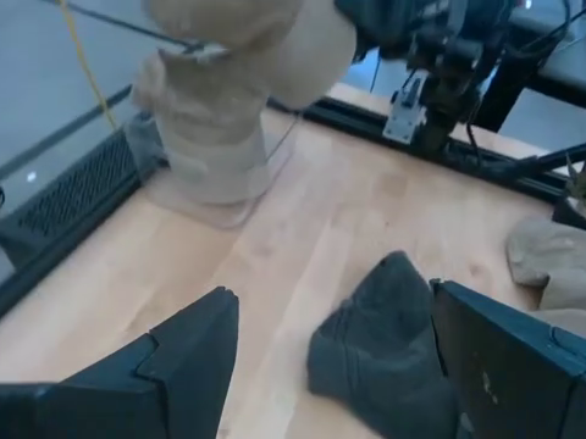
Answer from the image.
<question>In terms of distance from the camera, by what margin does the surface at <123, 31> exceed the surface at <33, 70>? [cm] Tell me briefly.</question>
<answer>Estimated 51.1 cm.</answer>
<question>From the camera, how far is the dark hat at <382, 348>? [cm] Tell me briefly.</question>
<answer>Depth: 41.7 cm.</answer>
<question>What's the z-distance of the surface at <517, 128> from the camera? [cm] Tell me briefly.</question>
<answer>Roughly 103.8 cm.</answer>
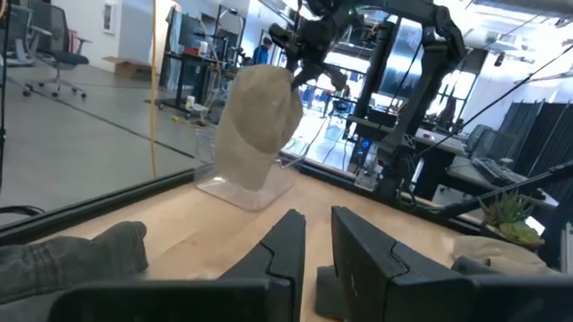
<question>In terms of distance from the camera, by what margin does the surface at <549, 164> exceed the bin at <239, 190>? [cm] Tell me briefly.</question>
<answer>Estimated 329.9 cm.</answer>
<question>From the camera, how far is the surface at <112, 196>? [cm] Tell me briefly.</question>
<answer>Depth: 41.6 cm.</answer>
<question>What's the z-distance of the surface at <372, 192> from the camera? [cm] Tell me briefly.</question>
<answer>Roughly 74.3 cm.</answer>
